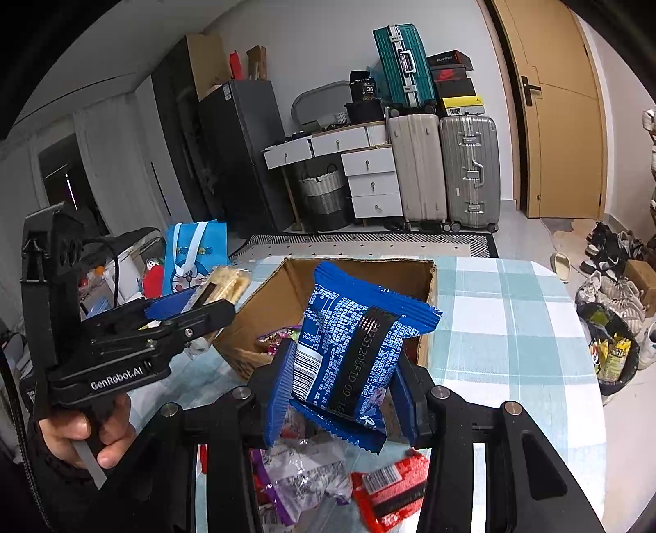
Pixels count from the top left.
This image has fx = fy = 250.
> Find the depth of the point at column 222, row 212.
The depth is 2.18 m.
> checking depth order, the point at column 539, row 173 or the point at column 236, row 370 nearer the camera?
It's the point at column 236, row 370.
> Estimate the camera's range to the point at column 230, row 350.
It's roughly 0.19 m from the lens.
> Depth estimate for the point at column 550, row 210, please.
Approximately 1.27 m.
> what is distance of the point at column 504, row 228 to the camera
Approximately 1.33 m.
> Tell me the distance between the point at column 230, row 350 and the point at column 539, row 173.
Just about 1.91 m.
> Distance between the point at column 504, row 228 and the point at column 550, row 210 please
0.49 m
